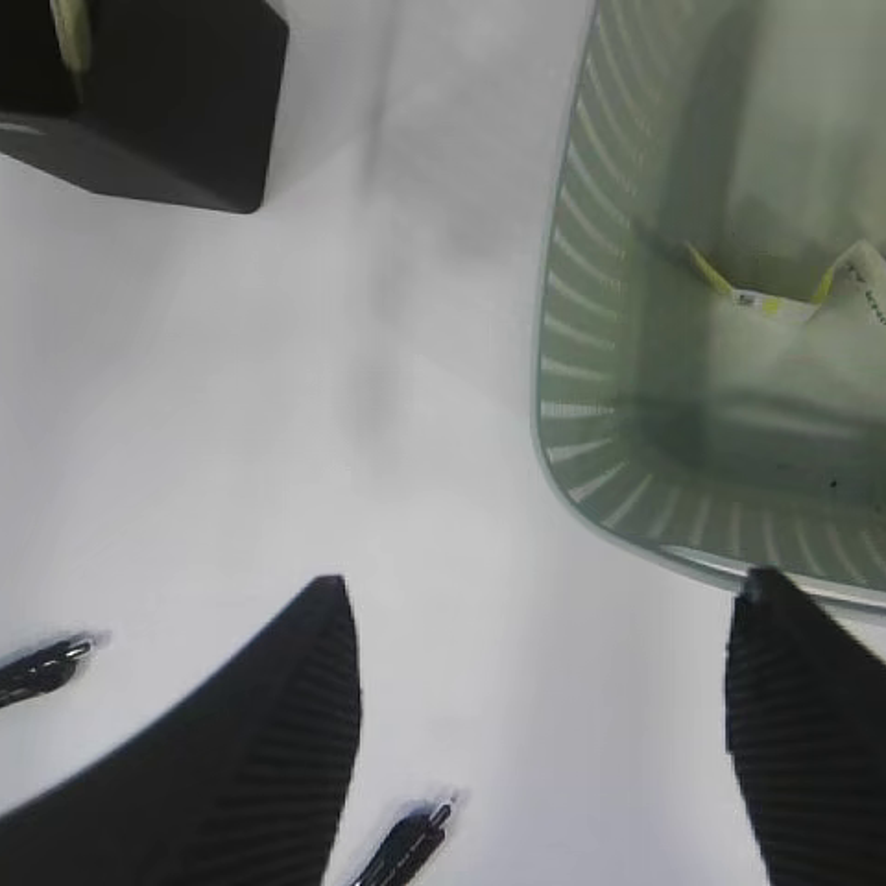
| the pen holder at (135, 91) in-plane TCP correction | Left: 111 mm; up: 48 mm. |
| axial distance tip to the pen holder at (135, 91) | 179 mm. |
